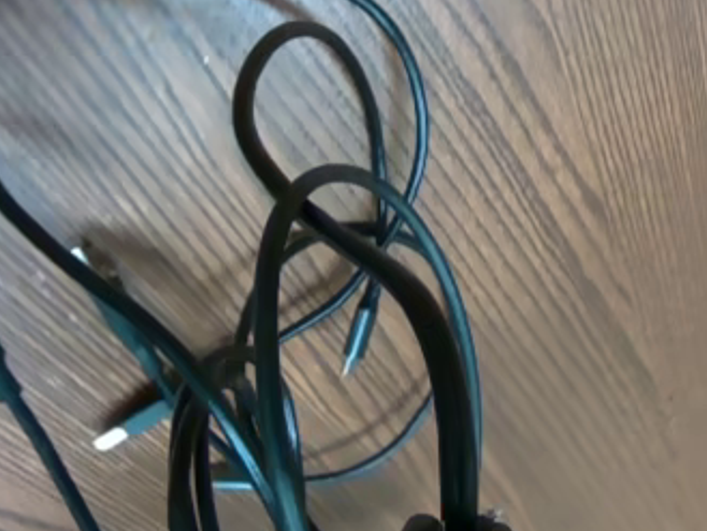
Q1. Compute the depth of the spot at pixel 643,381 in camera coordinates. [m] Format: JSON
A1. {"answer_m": 0.441}

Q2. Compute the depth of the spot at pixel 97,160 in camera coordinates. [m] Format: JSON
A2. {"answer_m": 0.249}

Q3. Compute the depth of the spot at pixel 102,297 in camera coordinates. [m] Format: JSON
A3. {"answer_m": 0.259}

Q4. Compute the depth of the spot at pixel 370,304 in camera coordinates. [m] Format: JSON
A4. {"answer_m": 0.313}

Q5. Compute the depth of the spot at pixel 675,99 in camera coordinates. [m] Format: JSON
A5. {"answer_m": 0.331}

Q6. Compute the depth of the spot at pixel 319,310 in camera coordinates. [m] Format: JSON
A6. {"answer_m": 0.310}

